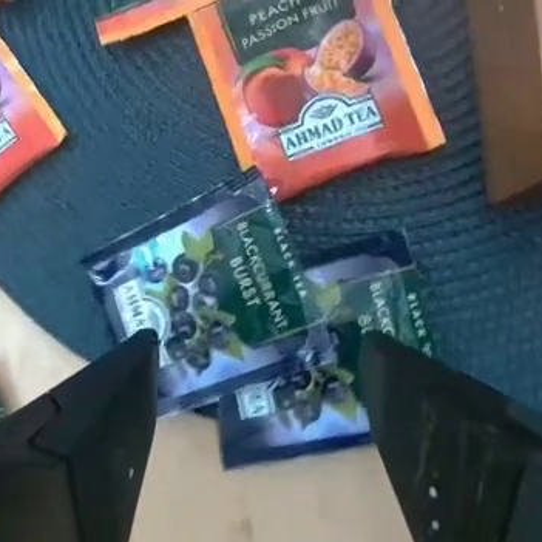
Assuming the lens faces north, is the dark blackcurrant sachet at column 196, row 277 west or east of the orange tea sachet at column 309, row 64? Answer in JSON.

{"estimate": "west"}

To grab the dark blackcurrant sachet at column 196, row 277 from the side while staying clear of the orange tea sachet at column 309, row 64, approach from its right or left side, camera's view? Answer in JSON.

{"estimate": "left"}

